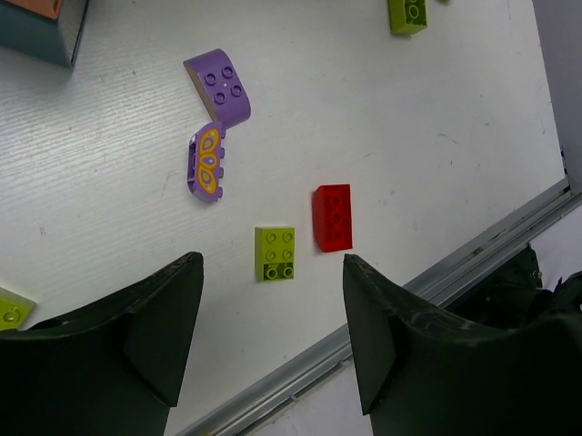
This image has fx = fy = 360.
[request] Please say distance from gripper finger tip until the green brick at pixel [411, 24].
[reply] 342 millimetres
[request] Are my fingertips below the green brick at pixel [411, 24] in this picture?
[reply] Yes
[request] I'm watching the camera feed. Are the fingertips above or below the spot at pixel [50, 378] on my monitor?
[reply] Above
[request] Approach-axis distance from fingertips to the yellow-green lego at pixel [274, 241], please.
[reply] 104 millimetres
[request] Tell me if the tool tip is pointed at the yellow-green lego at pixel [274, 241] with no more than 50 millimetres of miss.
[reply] No
